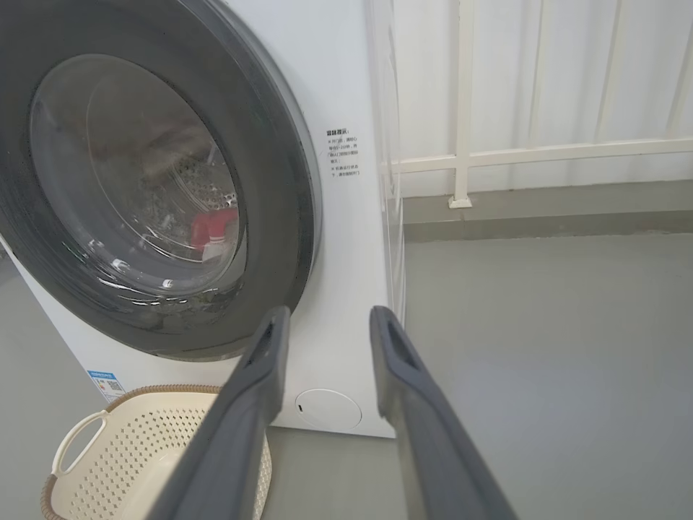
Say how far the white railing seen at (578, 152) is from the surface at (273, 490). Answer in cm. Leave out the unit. 110.8
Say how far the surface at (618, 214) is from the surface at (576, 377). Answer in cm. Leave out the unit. 60.9
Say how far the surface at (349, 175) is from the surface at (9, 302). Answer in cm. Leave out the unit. 150.4
